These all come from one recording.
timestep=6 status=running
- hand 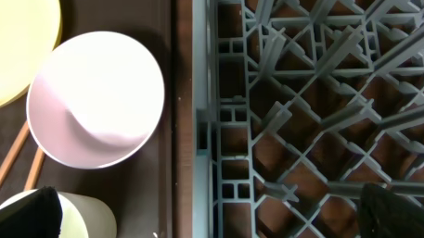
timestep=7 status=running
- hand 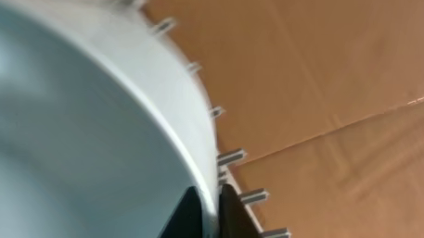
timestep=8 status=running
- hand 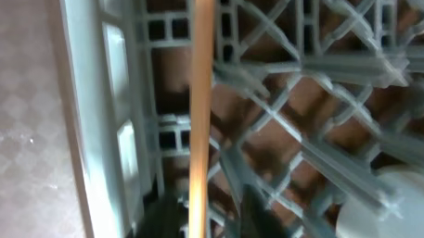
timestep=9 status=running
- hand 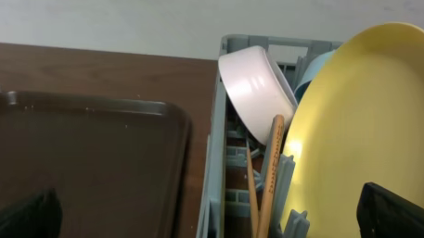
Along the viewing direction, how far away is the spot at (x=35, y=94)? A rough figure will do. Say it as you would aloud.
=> four hundred thirty-two millimetres
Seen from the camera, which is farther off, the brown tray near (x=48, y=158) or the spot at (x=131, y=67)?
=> the spot at (x=131, y=67)
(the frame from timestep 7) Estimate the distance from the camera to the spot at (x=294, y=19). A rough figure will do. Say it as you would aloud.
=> three hundred ninety-two millimetres
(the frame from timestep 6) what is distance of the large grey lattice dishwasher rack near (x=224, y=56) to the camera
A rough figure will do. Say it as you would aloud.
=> two hundred eighty-six millimetres
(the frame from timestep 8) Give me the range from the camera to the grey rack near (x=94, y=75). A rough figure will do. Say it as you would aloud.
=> eighty-nine millimetres
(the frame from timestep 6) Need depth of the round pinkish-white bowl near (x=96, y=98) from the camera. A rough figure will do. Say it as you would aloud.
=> two hundred ninety-two millimetres
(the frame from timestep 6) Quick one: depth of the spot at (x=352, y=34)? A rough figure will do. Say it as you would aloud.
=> two hundred twelve millimetres
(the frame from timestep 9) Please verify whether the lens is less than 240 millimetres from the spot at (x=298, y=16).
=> no
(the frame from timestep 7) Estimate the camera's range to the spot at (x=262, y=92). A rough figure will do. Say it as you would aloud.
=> four hundred forty millimetres
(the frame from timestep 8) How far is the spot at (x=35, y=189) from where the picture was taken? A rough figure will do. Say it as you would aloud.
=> one hundred ninety-seven millimetres
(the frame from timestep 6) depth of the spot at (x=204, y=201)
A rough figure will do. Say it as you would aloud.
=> one hundred eighty millimetres
